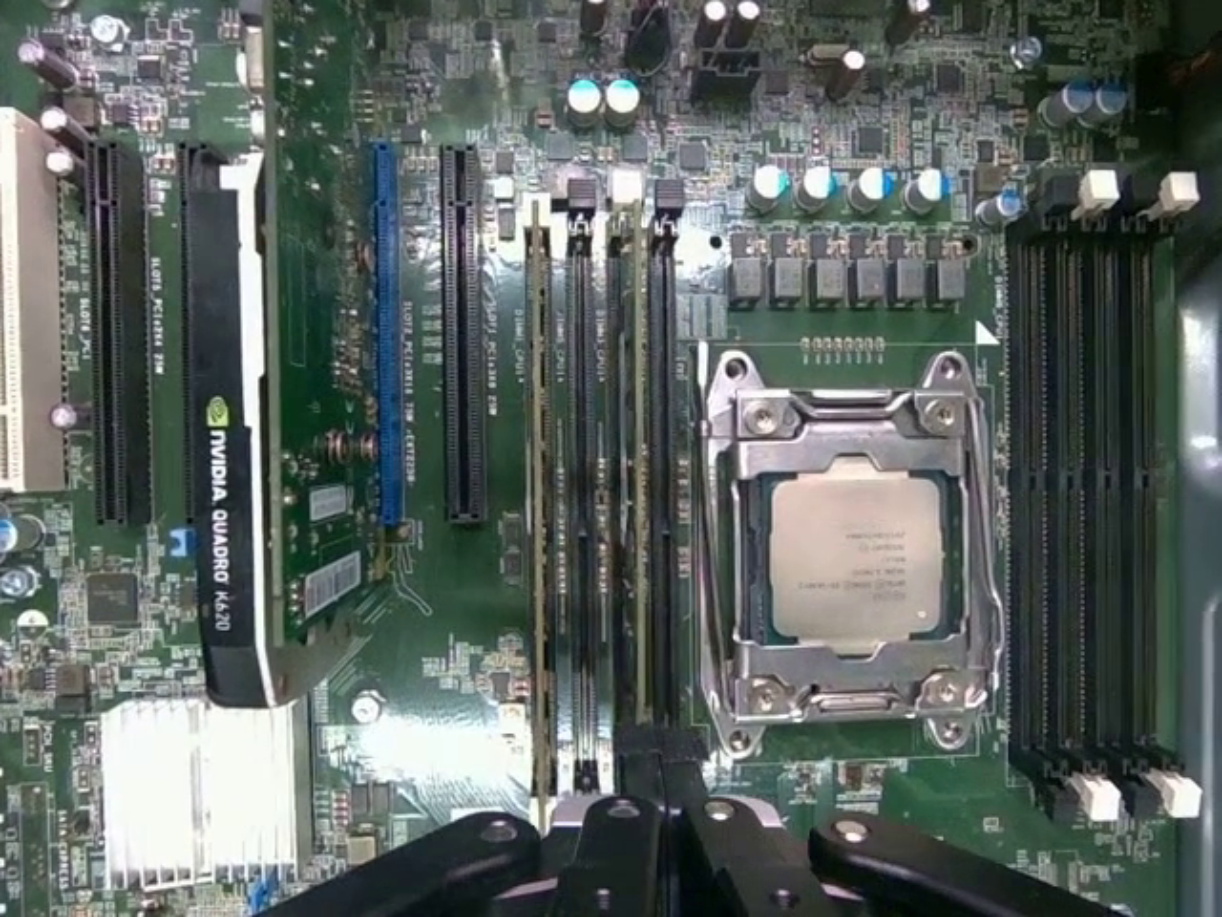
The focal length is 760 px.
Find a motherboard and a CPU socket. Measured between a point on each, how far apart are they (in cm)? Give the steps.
Motherboard: at (510, 381), depth: about 18.8 cm
CPU socket: at (850, 600), depth: about 18.7 cm
Offset in the image plane: about 10.0 cm
Depth offset = 18.8 - 18.7 = 0.1 cm
Total distance = sqrt(offset in the image plane^2 + depth offset^2) = sqrt(10.0^2 + 0.1^2) = 10.0 cm
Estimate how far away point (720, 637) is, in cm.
18.9
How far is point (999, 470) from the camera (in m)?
0.196
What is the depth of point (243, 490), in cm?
11.7
